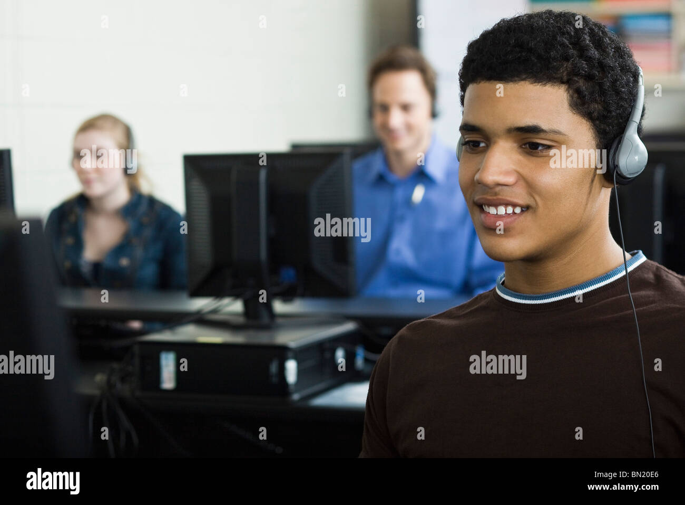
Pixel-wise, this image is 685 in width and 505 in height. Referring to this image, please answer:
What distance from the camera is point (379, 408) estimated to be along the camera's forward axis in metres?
1.24

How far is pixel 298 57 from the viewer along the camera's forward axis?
4.60 m

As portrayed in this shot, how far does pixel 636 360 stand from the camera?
3.39 ft

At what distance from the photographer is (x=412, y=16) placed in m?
4.76

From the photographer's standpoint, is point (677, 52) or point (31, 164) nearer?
point (31, 164)

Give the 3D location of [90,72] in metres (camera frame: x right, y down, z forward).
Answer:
(-1.10, -0.78, 3.62)

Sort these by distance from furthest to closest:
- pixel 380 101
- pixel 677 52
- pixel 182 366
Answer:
pixel 677 52
pixel 380 101
pixel 182 366

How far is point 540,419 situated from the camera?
3.46ft

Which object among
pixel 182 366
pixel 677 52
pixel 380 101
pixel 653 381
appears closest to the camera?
pixel 653 381

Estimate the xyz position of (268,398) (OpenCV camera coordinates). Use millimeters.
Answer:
(-178, 351, 2004)

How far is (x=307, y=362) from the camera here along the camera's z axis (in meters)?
2.04

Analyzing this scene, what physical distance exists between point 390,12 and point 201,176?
314 centimetres

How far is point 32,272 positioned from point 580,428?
0.68 m

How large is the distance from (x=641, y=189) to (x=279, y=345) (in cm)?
98

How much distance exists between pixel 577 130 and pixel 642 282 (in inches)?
8.6

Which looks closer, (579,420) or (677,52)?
(579,420)

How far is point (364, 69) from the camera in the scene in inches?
198

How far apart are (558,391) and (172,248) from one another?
88.5 inches

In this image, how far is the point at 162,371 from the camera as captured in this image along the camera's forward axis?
6.82ft

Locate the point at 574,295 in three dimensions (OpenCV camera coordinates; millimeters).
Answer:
(311, 57, 1117)

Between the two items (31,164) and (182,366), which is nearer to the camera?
(182,366)

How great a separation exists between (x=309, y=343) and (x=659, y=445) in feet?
3.70

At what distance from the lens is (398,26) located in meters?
5.00
